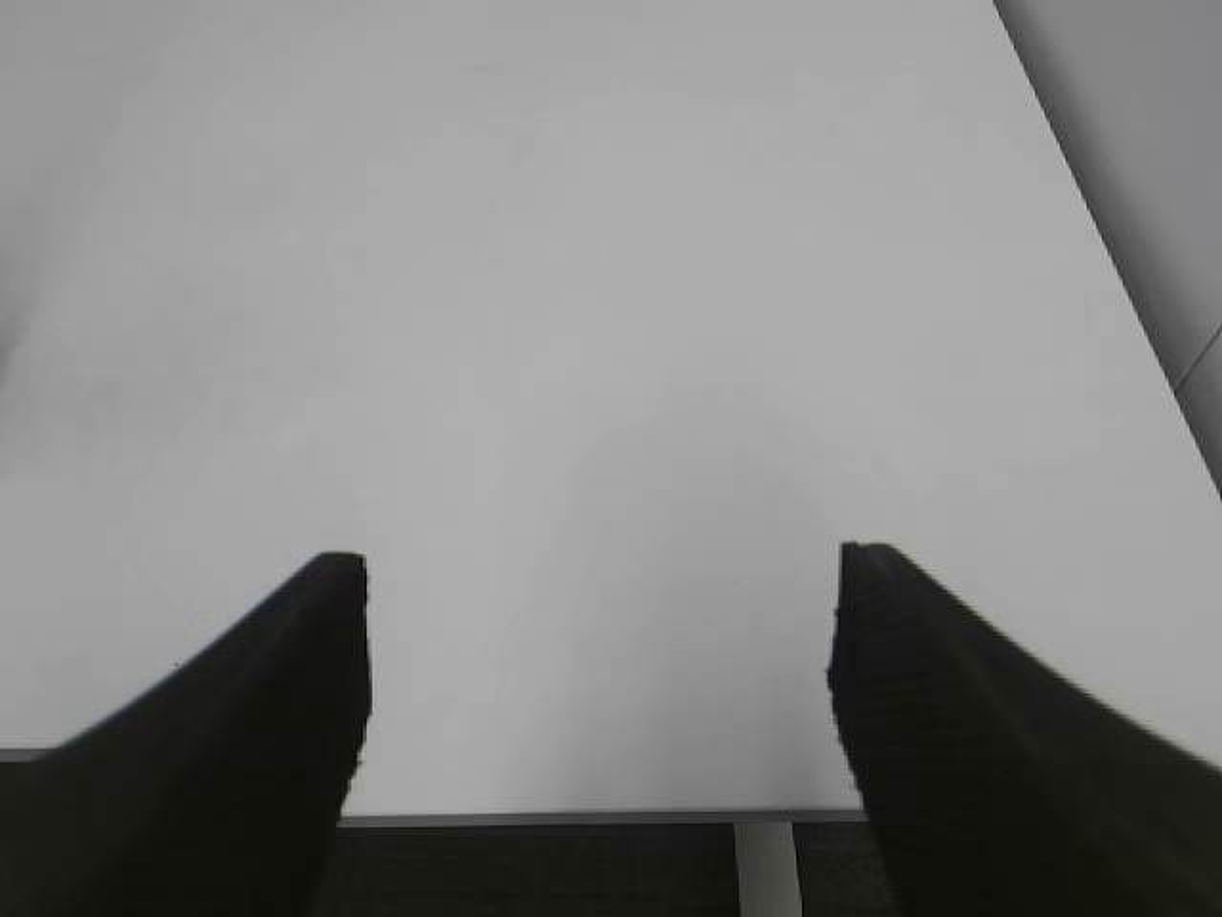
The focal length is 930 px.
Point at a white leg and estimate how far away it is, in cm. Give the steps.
Position in the image: (764, 870)
Edges: (738, 871), (797, 867)
Apparent span = √((797 - 738)² + (871 - 867)²) = 59 px
True span ≈ 7.5 cm
Distance from the camera = focal length · true span / apparent span = 930 · 7.5 / 59 = 118.2 cm
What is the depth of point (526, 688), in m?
0.356
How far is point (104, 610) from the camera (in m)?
0.371
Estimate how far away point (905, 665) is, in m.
0.097
